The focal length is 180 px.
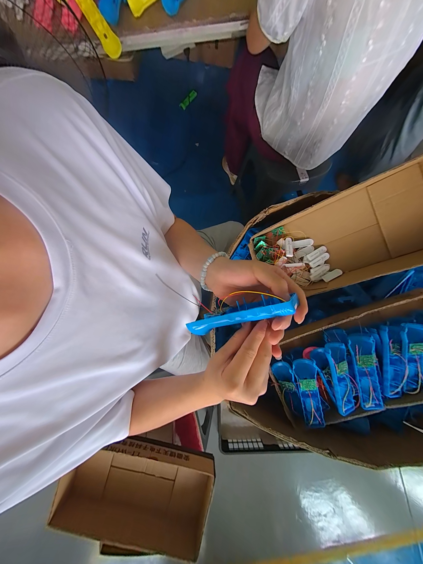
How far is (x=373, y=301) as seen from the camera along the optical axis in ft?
1.625

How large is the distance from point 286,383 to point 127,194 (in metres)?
0.523

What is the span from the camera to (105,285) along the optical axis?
196 millimetres

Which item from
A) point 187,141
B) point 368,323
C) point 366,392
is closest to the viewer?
point 366,392

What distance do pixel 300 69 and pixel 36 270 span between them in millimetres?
803

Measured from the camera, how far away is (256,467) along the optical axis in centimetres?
150.5

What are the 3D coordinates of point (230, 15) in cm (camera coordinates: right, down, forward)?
(6.2, -84.4, 56.4)

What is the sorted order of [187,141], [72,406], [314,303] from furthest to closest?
[187,141] → [314,303] → [72,406]

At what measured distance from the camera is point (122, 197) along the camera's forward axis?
216mm

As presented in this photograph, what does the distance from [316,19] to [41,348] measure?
2.710 feet

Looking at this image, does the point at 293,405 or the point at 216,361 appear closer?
the point at 216,361

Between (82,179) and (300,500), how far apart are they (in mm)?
1982

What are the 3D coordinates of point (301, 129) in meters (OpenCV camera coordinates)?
(0.303, -0.513, 0.598)

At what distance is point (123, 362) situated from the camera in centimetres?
23.2

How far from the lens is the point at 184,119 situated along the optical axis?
1440 mm

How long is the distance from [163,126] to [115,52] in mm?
1112

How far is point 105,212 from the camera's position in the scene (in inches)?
7.59

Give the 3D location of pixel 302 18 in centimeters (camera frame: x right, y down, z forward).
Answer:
(22.6, -65.1, 44.1)

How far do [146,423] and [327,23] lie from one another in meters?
0.930

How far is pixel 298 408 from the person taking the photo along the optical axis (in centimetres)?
44.3

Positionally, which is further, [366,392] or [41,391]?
[366,392]

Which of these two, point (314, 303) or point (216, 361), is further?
point (314, 303)

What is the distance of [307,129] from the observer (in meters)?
0.592
